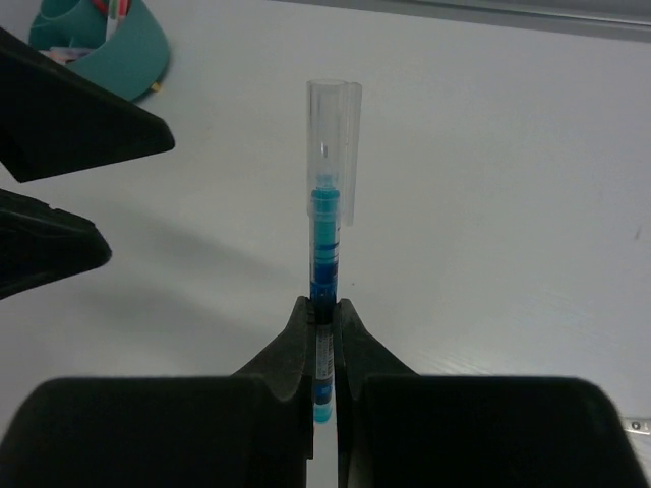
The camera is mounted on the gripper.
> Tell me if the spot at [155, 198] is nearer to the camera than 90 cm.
Yes.
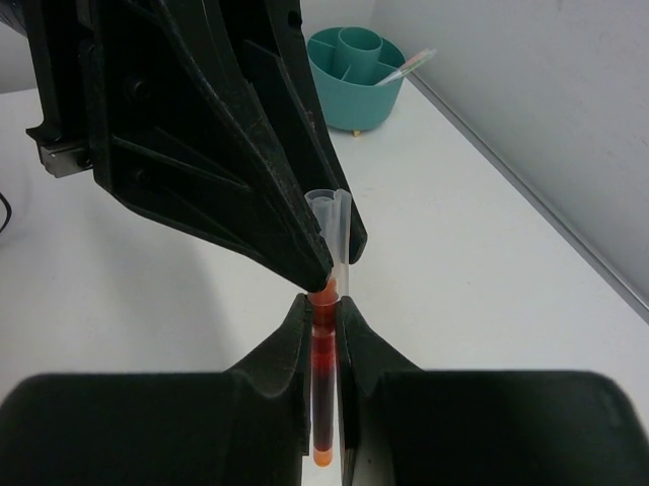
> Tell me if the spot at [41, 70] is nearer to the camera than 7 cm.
No.
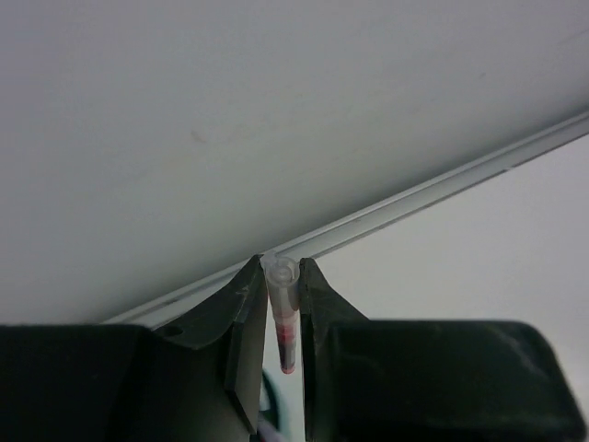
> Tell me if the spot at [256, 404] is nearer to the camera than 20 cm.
Yes.
